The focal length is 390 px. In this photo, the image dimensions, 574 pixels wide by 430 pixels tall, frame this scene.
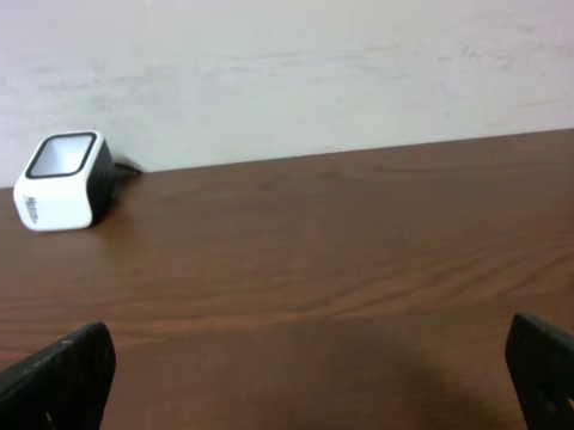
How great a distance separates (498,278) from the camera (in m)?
0.337

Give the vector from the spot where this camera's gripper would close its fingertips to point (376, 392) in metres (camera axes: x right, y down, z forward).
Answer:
(0.056, 0.085, 0.163)

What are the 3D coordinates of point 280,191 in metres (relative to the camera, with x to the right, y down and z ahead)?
(-0.008, -0.031, 0.515)

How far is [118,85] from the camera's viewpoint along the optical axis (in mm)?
550

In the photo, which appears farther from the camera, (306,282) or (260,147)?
(260,147)

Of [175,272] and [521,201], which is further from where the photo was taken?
[521,201]

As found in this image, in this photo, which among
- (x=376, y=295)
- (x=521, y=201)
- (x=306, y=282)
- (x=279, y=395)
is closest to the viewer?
(x=279, y=395)

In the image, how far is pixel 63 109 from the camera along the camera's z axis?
562mm

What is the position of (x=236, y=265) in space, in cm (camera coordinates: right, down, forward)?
(-5.0, 5.1, 39.1)

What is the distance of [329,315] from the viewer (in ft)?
1.049

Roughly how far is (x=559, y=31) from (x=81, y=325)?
2.334 feet

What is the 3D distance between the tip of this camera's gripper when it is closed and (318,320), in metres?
0.230

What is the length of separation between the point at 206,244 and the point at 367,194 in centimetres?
20.8

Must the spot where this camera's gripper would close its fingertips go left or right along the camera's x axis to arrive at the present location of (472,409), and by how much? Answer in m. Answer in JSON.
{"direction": "right", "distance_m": 0.114}

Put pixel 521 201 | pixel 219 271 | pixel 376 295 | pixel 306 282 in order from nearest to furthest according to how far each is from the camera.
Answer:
pixel 376 295 < pixel 306 282 < pixel 219 271 < pixel 521 201

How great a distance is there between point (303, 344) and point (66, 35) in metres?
0.501

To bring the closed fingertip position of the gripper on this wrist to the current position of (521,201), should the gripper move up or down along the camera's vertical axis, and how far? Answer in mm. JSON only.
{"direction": "up", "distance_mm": 50}

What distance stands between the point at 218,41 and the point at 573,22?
51.2 cm

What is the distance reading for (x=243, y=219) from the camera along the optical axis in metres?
0.464

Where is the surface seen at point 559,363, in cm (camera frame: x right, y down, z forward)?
(5.4, 3.0, 7.4)

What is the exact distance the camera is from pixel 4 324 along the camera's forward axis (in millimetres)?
349

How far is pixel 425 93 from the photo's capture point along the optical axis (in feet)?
1.901

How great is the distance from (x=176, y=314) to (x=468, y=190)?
0.368m

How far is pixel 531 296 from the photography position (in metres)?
0.315

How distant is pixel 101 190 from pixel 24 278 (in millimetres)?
144

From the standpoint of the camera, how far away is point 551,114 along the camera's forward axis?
0.605 meters

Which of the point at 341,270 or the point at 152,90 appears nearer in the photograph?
the point at 341,270
